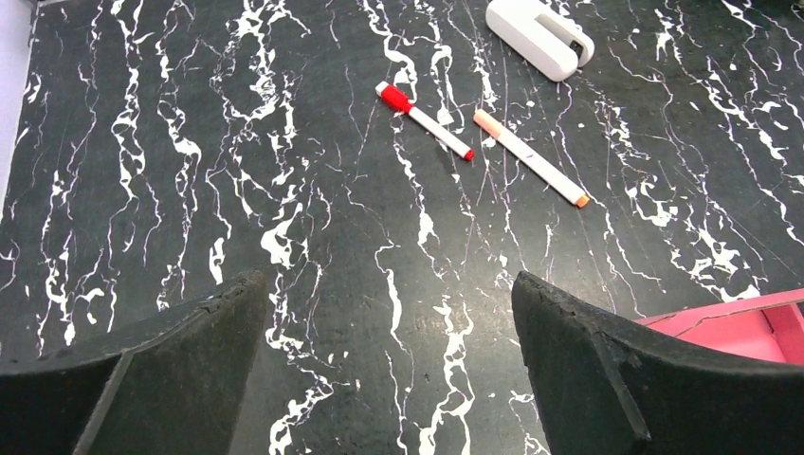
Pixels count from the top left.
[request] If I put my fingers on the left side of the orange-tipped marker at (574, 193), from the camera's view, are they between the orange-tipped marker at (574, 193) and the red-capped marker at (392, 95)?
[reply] Yes.
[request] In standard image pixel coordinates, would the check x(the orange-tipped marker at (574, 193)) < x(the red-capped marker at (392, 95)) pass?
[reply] No.
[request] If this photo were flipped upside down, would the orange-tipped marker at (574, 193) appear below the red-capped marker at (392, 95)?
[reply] No.
